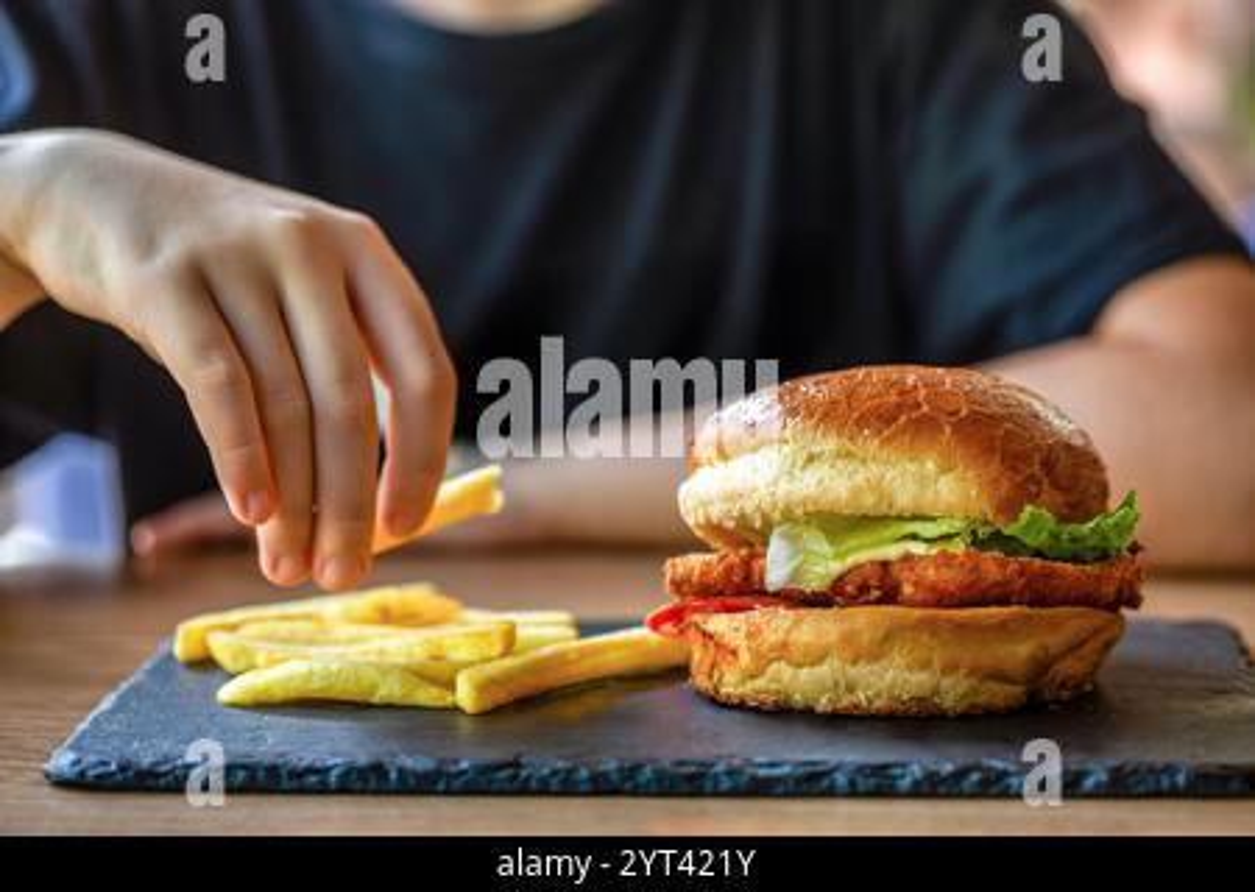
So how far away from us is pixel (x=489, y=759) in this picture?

62.6cm

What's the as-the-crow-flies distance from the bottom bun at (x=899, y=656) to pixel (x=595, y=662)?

8.1cm

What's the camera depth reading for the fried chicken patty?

67.2cm

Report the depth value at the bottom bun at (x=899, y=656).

67.3cm

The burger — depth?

67.9cm

